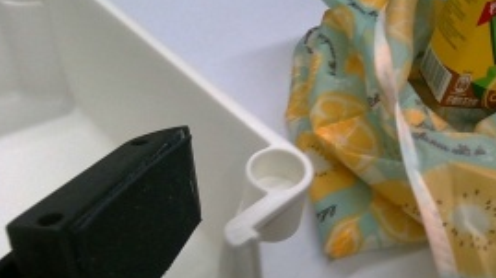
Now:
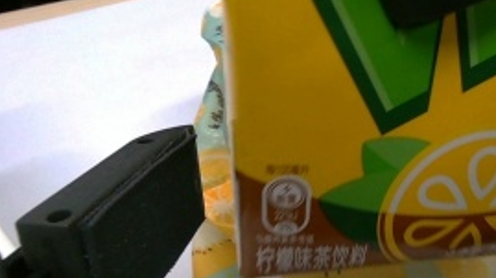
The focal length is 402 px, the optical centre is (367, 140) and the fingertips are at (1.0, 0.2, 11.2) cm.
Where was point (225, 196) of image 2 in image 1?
[341, 131]
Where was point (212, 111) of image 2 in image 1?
[328, 60]
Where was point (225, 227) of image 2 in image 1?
[343, 154]
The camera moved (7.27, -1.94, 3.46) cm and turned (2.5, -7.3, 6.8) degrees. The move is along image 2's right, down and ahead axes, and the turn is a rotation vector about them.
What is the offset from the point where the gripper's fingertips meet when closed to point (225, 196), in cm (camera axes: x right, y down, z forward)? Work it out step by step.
In image 1: (341, 131)
Lens distortion: small
With the camera's turn undone = (341, 131) rotated by (-2.5, 7.3, -6.8) degrees = (392, 149)
Parallax in x = 392 - 225 = 167 px
Pixels from centre = 392 - 367 = 25 px
Depth = (focal length * move right - pixels from centre * move ahead) / parallax = (402 * 7.27 - 25 * 3.46) / 167 = (2922.54 - 86.5) / 167 = 2836.04 / 167 = 17.0 cm
Right of the camera = (x - centre x) * depth / focal length = (225 - 367) * 17.0 / 402 = -6.0 cm
Down from the camera = (y - centre y) * depth / focal length = (196 - 140) * 17.0 / 402 = 2.4 cm
From the fingertips = (right, down, depth) - fingertips = (-6.0, 2.4, 17.0) - (1.0, 0.2, 11.2) = (-7.0, 2.2, 5.8) cm
Is that point where the fingertips would close? no
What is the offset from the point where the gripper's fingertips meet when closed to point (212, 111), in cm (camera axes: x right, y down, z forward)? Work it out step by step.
In image 1: (328, 60)
Lens distortion: small
With the camera's turn undone = (328, 60) rotated by (-2.5, 7.3, -6.8) degrees = (371, 81)
Parallax in x = 371 - 212 = 159 px
Pixels from centre = 371 - 367 = 4 px
Depth = (focal length * move right - pixels from centre * move ahead) / parallax = (402 * 7.27 - 4 * 3.46) / 159 = (2922.54 - 13.84) / 159 = 2908.7 / 159 = 18.3 cm
Right of the camera = (x - centre x) * depth / focal length = (212 - 367) * 18.3 / 402 = -7.1 cm
Down from the camera = (y - centre y) * depth / focal length = (111 - 140) * 18.3 / 402 = -1.3 cm
From the fingertips = (right, down, depth) - fingertips = (-7.1, -1.3, 18.3) - (1.0, 0.2, 11.2) = (-8.1, -1.5, 7.1) cm
Is that point where the fingertips would close? no
